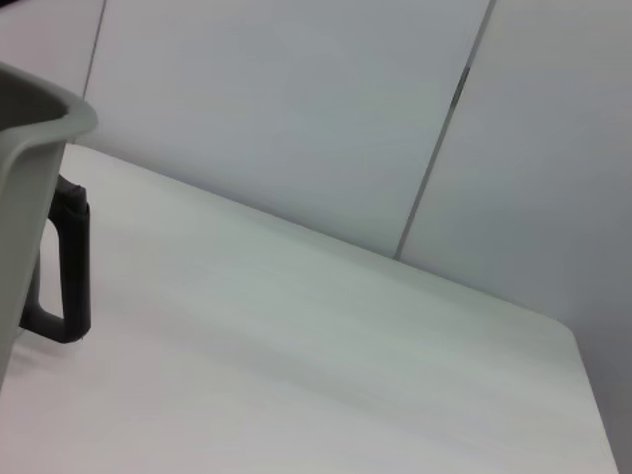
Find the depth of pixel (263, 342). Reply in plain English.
The depth of pixel (263, 342) is 60.0 cm.
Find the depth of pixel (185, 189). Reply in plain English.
The depth of pixel (185, 189) is 87.7 cm.
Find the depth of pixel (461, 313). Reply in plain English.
The depth of pixel (461, 313) is 78.6 cm.
